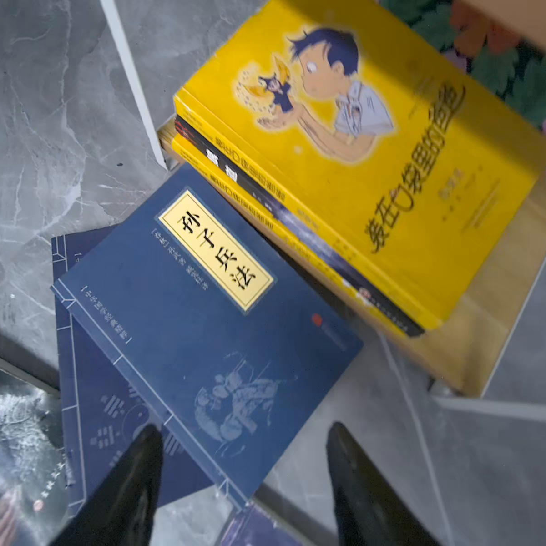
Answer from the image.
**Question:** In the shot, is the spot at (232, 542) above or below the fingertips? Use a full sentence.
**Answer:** In the shot, the spot at (232, 542) is below the fingertips.

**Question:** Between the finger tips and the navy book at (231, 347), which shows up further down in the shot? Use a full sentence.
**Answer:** In the shot, the finger tips appear further down.

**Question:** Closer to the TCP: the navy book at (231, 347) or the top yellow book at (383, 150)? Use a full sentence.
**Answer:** If you compare the navy book at (231, 347) and the top yellow book at (383, 150), the one nearest the gripper jaws is the navy book.

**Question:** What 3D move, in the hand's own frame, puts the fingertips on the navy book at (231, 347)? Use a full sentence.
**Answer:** The TCP reaches the navy book at (231, 347) after a tool-frame translation of 4 mm left, 57 mm down and 104 mm forward.

